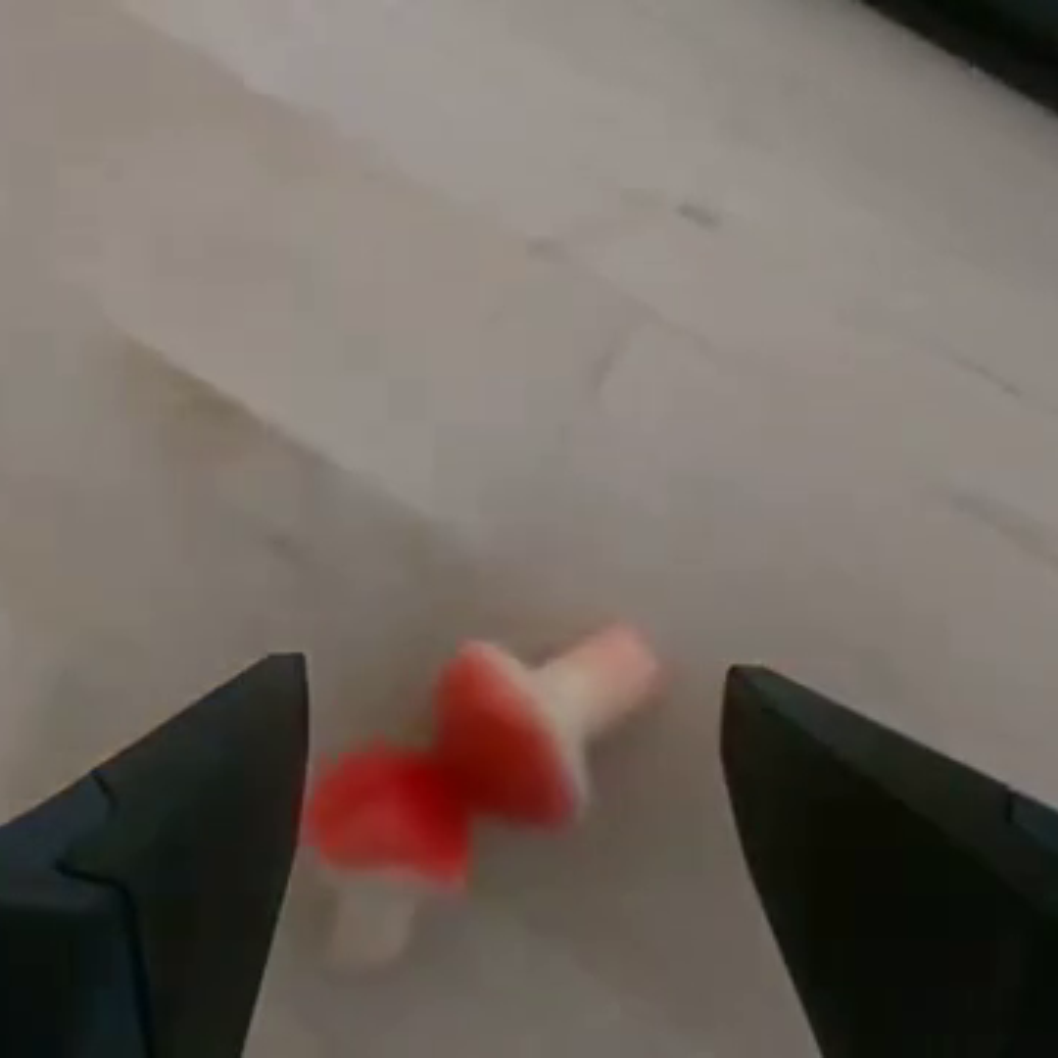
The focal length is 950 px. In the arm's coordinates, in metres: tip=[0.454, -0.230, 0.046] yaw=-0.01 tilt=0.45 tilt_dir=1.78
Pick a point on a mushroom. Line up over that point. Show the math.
Mushroom: at (527, 718)
Spot straight below the gripper: (528, 676)
Gap right in the image ~ -0.001 m
Gap up in the image ~ -0.006 m
Image right, in the arm's axes = (cos(yaw), sin(yaw)) = (cos(-0.01), sin(-0.01)) = (1.000, -0.010)
Image up, in the arm's axes = (-sin(yaw), cos(yaw)) = (0.010, 1.000)
Move = gap right * image right + gap up * image up = -0.001 * (1.000, -0.010) + (-0.006) * (0.010, 1.000) = (-0.001, -0.006) m
Target = tip + move = (0.454, -0.230) + (-0.001, -0.006) = (0.453, -0.236) m
Distance to move = sqrt((-0.001)**2 + (-0.006)**2) = 0.006 m
Lined up before moving (within 0.02 m)? 0.006 < 0.02, so yes
